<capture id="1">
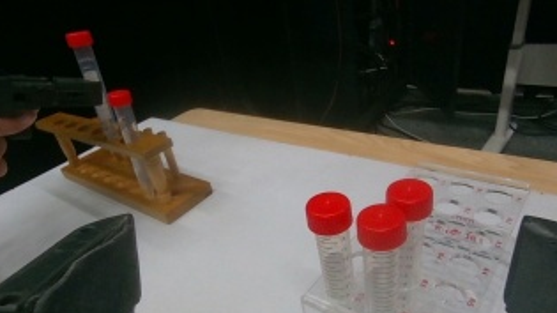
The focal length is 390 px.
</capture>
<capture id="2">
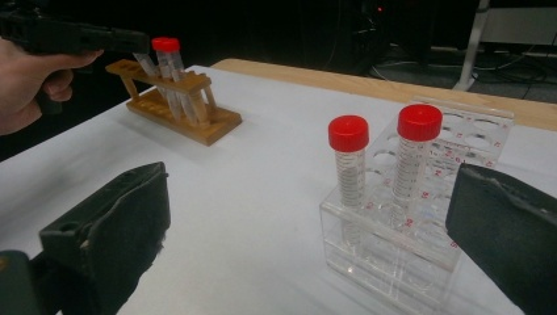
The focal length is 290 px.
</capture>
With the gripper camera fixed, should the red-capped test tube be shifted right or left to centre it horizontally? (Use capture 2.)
Left.

